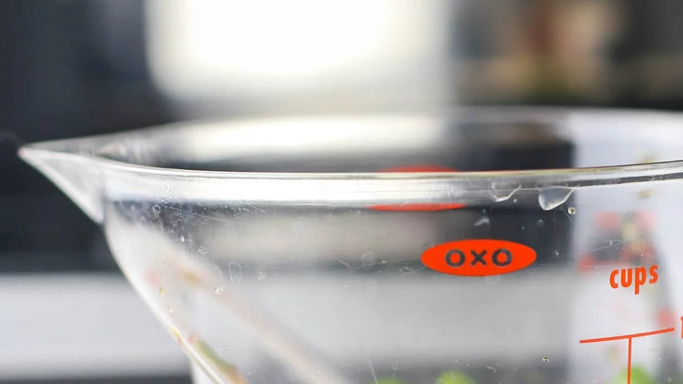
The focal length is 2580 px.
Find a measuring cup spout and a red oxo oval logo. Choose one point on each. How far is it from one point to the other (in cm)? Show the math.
Measuring cup spout: at (72, 175), depth ≈ 38.0 cm
Red oxo oval logo: at (477, 257), depth ≈ 36.2 cm
Difference in the image plane ≈ 6.1 cm
Depth difference = 38.0 − 36.2 = 1.8 cm
Total distance = √(difference in the image plane² + depth difference²) = √(6.1² + 1.8²) = 6.4 cm
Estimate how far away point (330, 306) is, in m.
0.374
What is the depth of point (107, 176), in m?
0.372
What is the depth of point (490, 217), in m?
0.360
